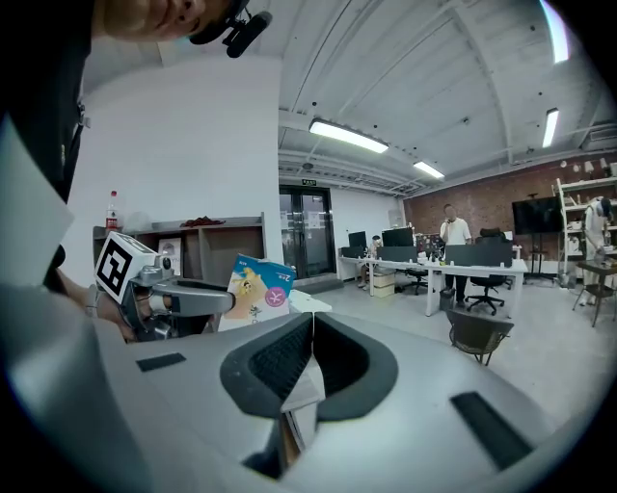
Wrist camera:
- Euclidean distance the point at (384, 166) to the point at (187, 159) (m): 3.78
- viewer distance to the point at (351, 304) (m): 2.59
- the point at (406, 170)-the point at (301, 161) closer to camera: point at (301, 161)
